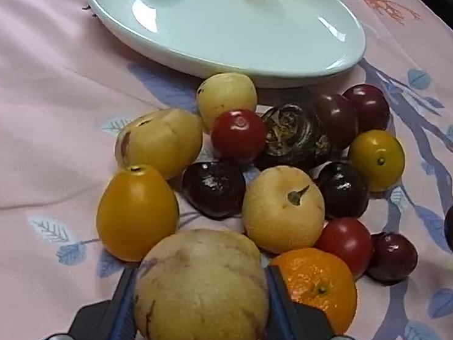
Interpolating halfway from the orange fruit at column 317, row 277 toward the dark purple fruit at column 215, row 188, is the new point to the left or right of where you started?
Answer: left
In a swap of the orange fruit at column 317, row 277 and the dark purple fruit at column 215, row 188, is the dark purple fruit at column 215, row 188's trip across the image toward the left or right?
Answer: right
